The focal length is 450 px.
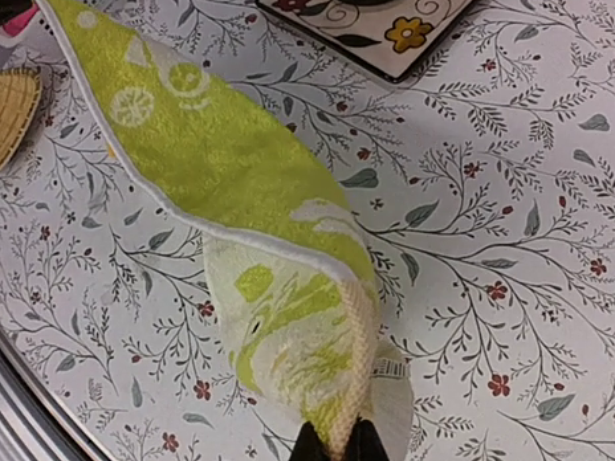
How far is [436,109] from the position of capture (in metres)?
0.39

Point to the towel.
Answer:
(227, 158)

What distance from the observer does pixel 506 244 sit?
1.127 feet

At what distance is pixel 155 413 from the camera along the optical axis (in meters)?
0.39

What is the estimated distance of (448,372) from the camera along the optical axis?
330 mm

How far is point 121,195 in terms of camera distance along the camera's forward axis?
1.513 ft

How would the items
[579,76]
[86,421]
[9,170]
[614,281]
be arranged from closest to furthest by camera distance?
[614,281], [579,76], [86,421], [9,170]

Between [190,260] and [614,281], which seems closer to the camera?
[614,281]

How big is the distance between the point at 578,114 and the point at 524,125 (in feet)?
0.18

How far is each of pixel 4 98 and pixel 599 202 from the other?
2.535ft

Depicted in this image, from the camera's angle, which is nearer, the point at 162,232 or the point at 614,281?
the point at 614,281

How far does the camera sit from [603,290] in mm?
310

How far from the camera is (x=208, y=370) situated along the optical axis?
383 millimetres

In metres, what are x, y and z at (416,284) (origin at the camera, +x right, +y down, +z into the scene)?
(0.088, 0.044, 0.356)

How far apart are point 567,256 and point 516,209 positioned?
0.06 metres

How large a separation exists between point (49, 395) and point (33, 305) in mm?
106

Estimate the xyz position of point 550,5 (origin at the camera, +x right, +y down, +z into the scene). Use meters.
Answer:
(0.256, -0.236, 0.388)

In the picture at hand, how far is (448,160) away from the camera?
375mm
